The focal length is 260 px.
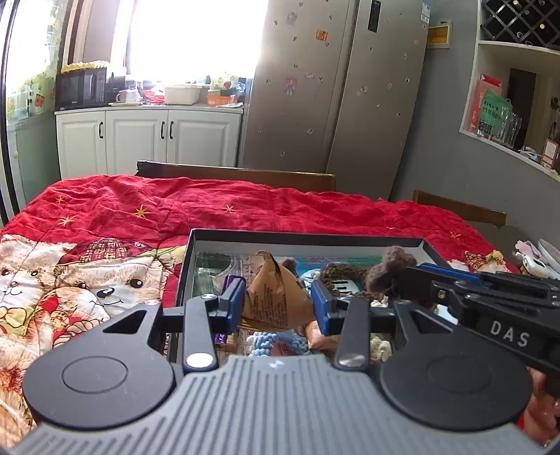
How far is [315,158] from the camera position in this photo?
1323mm

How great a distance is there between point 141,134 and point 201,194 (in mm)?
1342

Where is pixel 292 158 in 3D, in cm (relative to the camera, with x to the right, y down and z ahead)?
(7.9, -32.7, 130.9)

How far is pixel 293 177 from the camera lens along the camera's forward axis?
1.978 feet

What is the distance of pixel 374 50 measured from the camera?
1.063 meters

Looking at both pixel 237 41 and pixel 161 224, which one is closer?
pixel 161 224

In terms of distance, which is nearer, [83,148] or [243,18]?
[83,148]

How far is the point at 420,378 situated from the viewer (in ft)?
0.156

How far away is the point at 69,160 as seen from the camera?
1.390 m

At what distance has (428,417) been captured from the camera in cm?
3.5

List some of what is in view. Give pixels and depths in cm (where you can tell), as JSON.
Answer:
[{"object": "pale blue crocheted hair tie", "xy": [270, 341]}, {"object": "red bear-print cloth", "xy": [105, 217], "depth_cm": 31.2}, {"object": "brown paper pyramid-shaped packet", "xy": [277, 298], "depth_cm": 13.3}, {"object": "shallow black-rimmed open box", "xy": [308, 240], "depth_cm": 30.6}]

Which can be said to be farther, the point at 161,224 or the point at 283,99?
the point at 283,99

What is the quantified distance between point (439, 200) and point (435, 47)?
111.4cm

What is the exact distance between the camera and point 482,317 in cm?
8.9

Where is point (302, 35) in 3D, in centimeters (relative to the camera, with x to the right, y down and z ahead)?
(11.9, -87.7, 99.5)

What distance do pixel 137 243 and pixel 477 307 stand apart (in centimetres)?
33.5

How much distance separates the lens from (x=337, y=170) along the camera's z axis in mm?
1371

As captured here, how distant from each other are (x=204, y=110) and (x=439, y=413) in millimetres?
1650
